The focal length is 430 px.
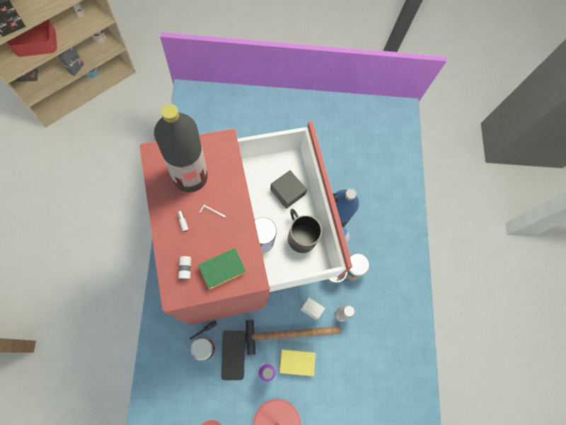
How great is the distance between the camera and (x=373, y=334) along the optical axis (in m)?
1.470

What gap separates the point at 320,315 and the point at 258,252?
0.475 meters

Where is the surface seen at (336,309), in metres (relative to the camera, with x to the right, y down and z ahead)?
(0.181, 0.330, 1.465)

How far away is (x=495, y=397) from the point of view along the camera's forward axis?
2.135 m

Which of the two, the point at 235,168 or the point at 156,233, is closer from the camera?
the point at 156,233

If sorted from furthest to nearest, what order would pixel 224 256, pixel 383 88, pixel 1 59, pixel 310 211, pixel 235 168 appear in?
pixel 1 59 → pixel 383 88 → pixel 310 211 → pixel 235 168 → pixel 224 256

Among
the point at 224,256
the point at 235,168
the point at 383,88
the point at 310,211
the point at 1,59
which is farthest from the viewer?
the point at 1,59

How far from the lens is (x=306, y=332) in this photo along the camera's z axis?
4.691 ft

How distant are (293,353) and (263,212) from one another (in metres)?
0.491

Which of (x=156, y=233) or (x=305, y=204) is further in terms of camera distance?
(x=305, y=204)

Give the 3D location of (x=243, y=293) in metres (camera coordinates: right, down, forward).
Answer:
(-0.092, 0.191, 1.015)

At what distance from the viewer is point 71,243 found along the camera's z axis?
2.207 metres

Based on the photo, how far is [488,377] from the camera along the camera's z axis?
216.3 cm

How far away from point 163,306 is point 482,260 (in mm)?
1924

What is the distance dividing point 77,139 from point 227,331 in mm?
1567

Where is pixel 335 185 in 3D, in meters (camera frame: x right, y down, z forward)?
(0.199, -0.103, 1.631)

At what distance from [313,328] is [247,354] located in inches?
9.19

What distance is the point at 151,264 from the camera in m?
1.484

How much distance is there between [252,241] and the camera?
1.056 m

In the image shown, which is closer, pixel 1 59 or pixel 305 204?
pixel 305 204

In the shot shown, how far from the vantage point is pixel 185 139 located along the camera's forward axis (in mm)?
852

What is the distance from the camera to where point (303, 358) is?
139.3cm

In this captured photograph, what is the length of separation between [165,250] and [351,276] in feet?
2.229
